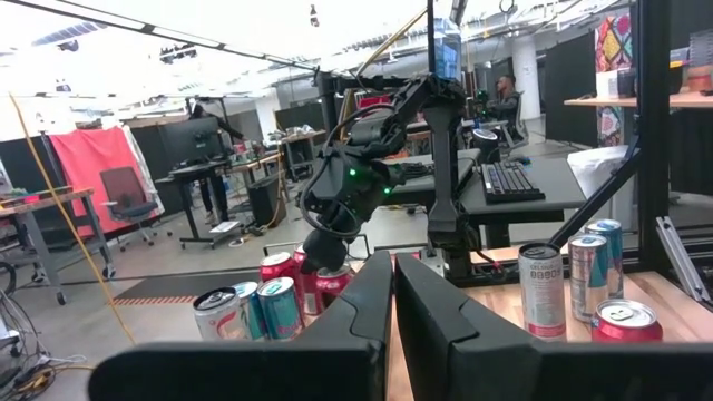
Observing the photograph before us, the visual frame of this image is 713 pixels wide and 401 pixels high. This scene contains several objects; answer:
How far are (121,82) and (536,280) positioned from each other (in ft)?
19.84

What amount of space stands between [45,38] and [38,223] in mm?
2239

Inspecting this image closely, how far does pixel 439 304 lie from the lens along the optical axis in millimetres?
71

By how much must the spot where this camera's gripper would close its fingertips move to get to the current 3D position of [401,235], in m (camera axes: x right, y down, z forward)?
(0.387, 0.280, 3.315)

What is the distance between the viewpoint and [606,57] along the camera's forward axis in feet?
12.00

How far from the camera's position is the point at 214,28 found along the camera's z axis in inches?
169.13

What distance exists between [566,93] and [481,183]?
421.5 cm

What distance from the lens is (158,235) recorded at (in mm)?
5076

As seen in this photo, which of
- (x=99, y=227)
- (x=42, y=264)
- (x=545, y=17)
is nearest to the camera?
(x=42, y=264)

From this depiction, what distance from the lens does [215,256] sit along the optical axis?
12.702 ft

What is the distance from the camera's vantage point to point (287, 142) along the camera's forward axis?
551.4cm

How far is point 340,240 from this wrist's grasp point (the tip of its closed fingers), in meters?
0.42

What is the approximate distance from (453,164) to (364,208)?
271 mm

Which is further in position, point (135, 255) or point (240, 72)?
point (240, 72)

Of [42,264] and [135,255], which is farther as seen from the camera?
[135,255]

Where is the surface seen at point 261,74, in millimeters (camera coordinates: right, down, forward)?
(-1479, -1952, 5405)

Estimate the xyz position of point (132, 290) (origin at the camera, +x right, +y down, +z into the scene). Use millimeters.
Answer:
(-2161, 819, 3396)

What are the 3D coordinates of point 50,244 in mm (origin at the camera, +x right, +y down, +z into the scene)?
(-3302, 434, 3814)

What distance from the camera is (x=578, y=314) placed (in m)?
0.58

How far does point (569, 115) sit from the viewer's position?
15.087 feet

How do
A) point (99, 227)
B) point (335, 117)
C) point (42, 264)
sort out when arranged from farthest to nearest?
1. point (99, 227)
2. point (42, 264)
3. point (335, 117)

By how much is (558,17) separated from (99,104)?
252.54 inches

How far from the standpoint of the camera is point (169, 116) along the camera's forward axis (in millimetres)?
5197

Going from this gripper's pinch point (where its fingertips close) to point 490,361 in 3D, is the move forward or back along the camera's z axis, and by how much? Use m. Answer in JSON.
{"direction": "back", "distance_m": 0.064}

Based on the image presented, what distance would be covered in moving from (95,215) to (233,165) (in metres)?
1.58

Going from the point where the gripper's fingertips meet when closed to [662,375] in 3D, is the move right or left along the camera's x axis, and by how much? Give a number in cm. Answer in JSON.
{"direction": "right", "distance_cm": 2.0}

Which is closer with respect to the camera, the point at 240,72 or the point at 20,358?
the point at 20,358
